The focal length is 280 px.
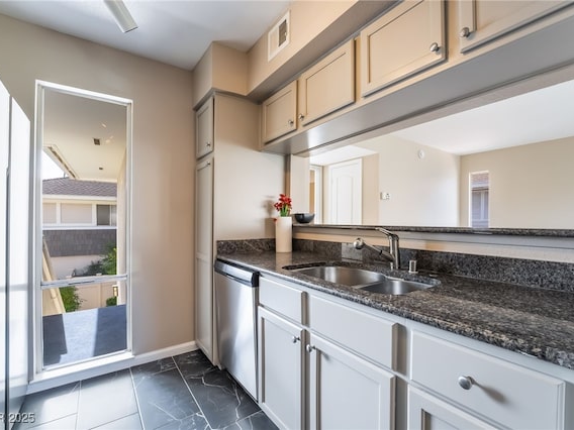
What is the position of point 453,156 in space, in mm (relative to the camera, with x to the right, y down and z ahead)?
(2924, -1020, 4702)

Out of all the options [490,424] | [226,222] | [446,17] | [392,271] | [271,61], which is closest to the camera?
[490,424]

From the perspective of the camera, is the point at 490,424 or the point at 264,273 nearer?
the point at 490,424

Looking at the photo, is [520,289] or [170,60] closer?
[520,289]

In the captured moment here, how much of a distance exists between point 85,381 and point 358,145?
3404 millimetres

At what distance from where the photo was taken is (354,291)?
1.05 meters

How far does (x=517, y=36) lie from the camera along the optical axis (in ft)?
2.76

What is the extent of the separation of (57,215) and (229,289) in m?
1.37

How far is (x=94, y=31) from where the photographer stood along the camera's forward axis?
2008 millimetres

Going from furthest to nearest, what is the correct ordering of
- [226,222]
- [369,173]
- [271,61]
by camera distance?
[369,173] > [226,222] > [271,61]

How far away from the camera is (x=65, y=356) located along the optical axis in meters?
2.14

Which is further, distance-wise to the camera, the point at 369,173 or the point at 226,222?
the point at 369,173

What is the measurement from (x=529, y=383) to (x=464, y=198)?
16.6 ft

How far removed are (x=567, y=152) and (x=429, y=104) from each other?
3.89 metres

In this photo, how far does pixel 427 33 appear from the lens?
41.7 inches

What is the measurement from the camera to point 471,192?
4.73 m

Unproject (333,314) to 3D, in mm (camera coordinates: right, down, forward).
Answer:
(192, 401, 1106)

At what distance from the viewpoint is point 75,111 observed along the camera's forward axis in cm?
219

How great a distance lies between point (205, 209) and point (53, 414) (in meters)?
1.54

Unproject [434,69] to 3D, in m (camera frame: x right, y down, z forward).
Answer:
(0.58, -0.58, 1.06)

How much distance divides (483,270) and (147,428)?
1.95m

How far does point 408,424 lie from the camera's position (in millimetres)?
832

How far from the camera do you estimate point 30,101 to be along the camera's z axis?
6.36 feet
